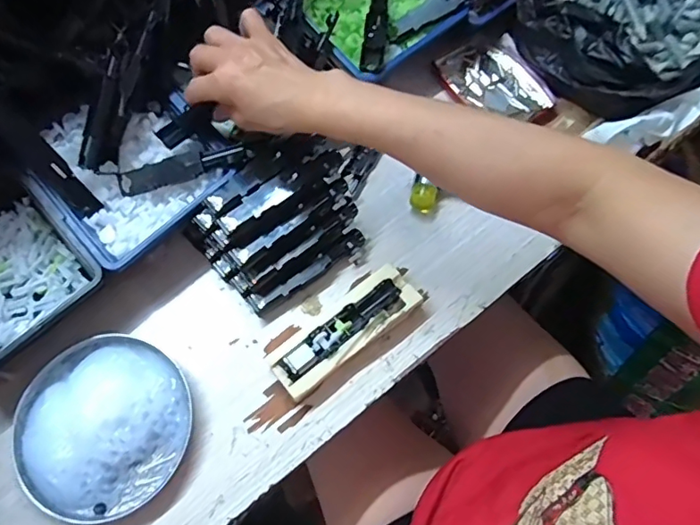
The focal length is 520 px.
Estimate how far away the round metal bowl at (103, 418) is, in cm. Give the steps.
Edges: (103, 334), (103, 524)
True size ≈ 15.8 cm
Size in pixels = 524 − 334 = 190 px
Depth = focal length × true size / size in pixels = 520 × 15.8 / 190 = 43.2 cm
